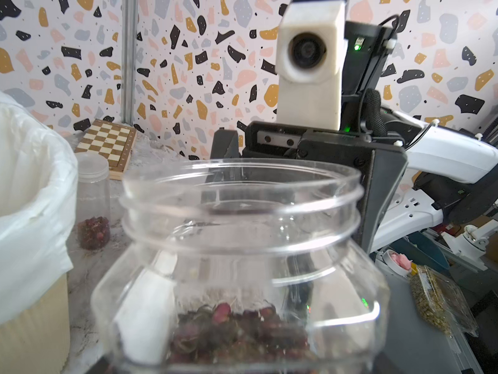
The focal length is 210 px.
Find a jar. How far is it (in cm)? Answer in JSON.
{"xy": [92, 216], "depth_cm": 35.5}
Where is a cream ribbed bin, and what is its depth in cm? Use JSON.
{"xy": [24, 346], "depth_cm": 18.0}
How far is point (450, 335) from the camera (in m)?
0.587
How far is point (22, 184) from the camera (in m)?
0.174
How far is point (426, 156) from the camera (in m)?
0.295
